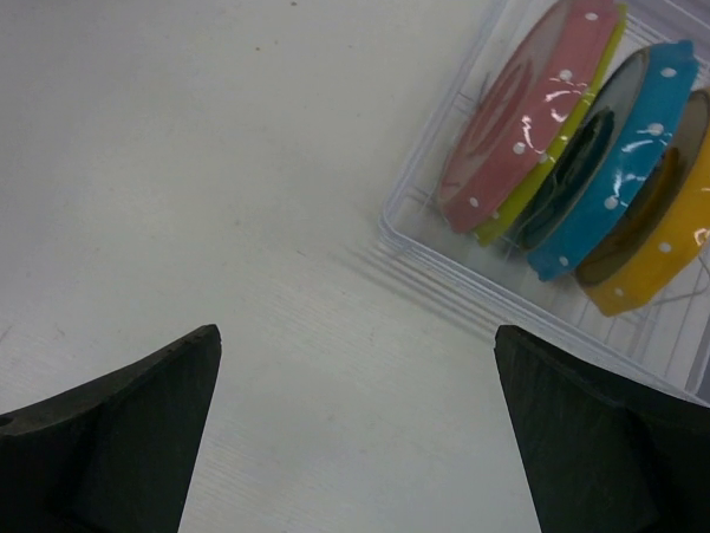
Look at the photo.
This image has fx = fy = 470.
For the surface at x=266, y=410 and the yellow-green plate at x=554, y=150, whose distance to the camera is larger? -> surface at x=266, y=410
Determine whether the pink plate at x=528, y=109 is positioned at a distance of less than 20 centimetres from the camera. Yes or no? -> no
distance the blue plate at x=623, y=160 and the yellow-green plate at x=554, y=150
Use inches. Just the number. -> 1.7
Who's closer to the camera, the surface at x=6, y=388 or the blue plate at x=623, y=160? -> blue plate at x=623, y=160
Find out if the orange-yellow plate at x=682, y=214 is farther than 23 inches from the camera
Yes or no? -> no
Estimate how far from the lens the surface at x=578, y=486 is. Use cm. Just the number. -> 9.3
